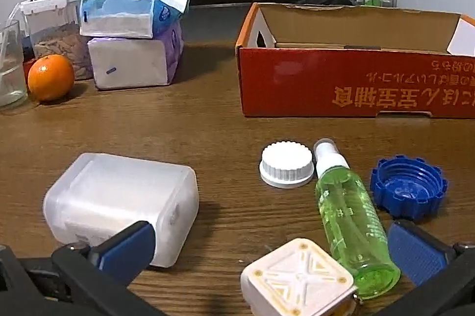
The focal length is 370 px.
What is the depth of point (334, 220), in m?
0.20
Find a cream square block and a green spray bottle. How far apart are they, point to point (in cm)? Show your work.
Cream square block: at (299, 281), depth: about 15.7 cm
Green spray bottle: at (351, 223), depth: about 19.2 cm
Offset across the image: about 3.6 cm
Depth offset = 19.2 - 15.7 = 3.5 cm
Total distance = sqrt(offset across the image^2 + depth offset^2) = sqrt(3.6^2 + 3.5^2) = 5.0 cm
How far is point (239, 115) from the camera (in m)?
0.36
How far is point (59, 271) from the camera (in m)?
0.08
